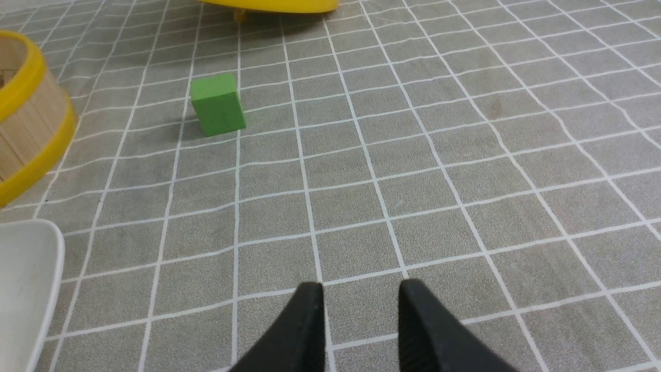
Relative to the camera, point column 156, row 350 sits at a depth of 0.249 meters.
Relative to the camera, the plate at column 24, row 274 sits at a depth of 0.286 meters.
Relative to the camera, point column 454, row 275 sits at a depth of 0.264 meters.
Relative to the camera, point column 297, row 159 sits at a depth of 0.358 meters.
